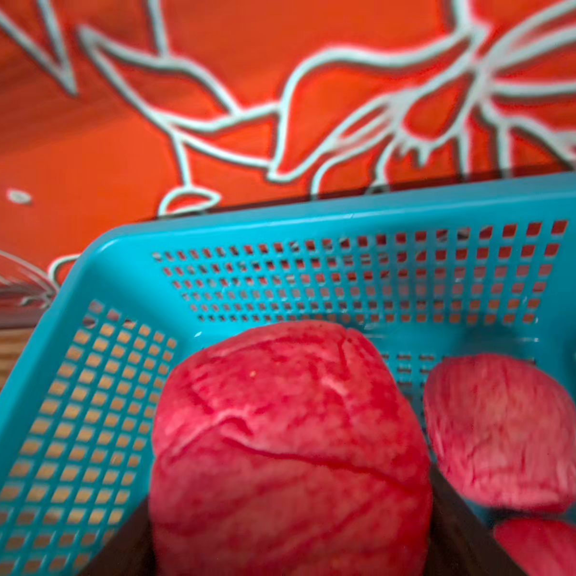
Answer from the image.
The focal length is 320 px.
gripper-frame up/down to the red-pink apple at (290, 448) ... 3cm up.
